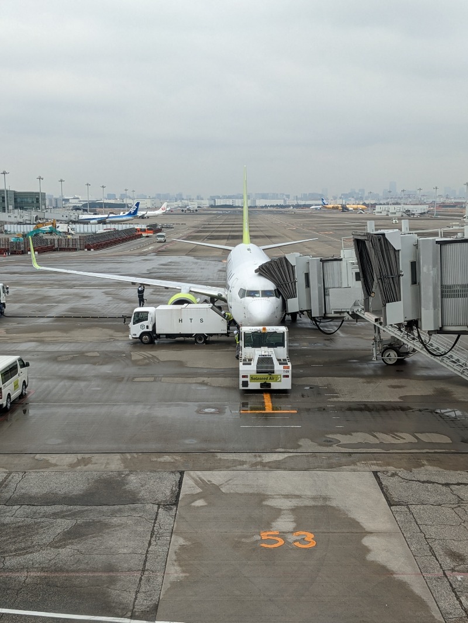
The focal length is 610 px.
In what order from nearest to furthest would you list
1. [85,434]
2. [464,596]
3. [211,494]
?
[464,596]
[211,494]
[85,434]

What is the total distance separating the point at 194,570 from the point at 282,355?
15.7 meters

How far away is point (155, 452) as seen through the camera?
20.8 meters

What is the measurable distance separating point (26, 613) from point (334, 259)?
25.9m

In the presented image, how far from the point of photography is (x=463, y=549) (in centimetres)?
1466

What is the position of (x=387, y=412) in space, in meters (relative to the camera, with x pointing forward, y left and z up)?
(24.94, -6.32, -4.18)

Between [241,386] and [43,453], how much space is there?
9754 millimetres

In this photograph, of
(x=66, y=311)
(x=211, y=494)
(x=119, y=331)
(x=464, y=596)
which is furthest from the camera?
(x=66, y=311)

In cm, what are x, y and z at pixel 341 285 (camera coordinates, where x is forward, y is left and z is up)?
(3400, -602, 146)

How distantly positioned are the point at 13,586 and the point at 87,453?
763 centimetres

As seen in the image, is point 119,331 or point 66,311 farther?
point 66,311

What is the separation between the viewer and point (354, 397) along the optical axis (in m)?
27.1

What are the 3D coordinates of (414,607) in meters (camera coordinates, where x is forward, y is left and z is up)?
(12.44, -3.70, -6.08)

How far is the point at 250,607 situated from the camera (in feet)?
41.0

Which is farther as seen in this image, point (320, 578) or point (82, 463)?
point (82, 463)

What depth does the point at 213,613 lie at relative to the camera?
40.4 ft

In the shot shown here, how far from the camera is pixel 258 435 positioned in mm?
22422

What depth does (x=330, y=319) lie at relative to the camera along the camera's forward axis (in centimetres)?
3584

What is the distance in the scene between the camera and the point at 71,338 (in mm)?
40125

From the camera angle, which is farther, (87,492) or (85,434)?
(85,434)

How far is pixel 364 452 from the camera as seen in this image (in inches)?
816

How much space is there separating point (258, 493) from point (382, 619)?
6.07 meters

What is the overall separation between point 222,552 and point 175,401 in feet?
40.4
